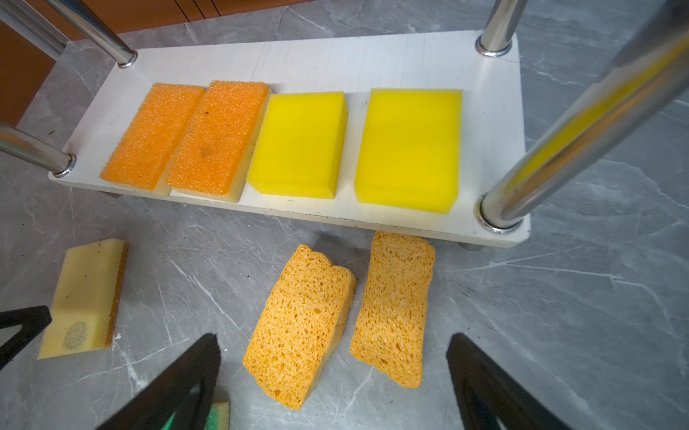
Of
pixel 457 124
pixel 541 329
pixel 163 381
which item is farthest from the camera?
pixel 541 329

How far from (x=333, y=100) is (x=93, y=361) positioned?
0.367 metres

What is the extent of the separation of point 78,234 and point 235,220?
0.788 ft

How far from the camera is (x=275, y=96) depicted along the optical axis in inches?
8.82

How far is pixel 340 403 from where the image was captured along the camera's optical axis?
0.210 m

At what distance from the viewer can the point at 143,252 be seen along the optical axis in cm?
30.3

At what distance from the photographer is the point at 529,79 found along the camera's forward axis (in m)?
0.281

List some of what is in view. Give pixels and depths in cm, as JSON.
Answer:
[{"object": "green sponge", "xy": [218, 416], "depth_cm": 21.2}]

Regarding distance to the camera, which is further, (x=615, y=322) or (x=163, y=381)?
(x=615, y=322)

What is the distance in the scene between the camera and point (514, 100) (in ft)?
0.668

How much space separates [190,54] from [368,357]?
0.391m

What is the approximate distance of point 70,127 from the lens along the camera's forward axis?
1.391ft

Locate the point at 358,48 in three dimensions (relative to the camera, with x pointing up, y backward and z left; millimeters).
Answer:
(161, -260, -24)

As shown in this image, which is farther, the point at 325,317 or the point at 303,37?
the point at 303,37

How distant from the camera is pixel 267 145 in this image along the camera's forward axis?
0.677ft

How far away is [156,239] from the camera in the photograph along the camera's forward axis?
0.305 metres

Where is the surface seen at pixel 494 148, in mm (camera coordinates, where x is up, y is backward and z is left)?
(44, -192, -126)

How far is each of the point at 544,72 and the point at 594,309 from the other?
241 mm
